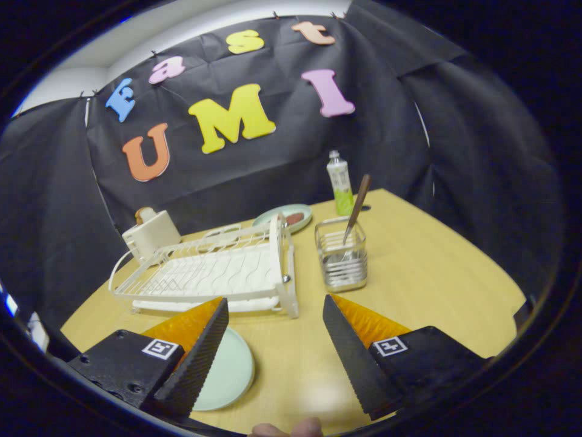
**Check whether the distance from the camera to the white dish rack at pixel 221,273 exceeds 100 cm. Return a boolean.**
false

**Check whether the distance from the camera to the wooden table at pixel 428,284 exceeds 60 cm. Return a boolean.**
false

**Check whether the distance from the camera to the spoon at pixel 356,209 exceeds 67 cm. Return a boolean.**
false

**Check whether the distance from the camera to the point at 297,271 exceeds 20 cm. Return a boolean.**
true

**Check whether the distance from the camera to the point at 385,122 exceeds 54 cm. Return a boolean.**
true

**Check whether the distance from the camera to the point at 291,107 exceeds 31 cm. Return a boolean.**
true

